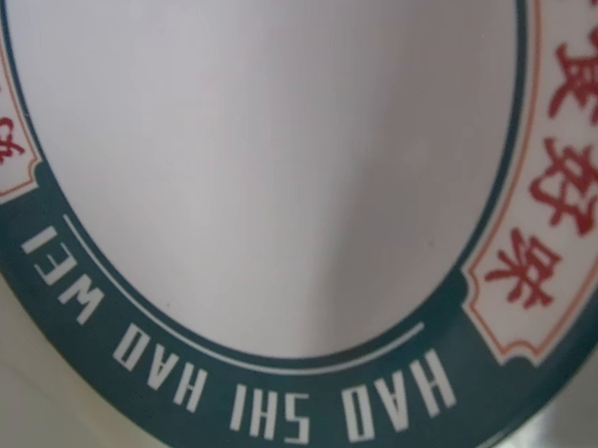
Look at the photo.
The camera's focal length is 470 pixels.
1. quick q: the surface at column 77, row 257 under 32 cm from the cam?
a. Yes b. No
a
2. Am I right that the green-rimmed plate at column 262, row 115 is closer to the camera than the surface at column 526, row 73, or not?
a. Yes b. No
b
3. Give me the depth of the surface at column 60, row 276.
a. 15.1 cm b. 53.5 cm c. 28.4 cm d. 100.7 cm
a
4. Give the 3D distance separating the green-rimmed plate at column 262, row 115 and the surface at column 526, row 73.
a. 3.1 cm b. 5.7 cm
b
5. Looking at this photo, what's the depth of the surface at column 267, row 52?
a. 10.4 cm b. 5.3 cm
a
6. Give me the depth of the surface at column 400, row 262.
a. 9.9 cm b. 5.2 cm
a
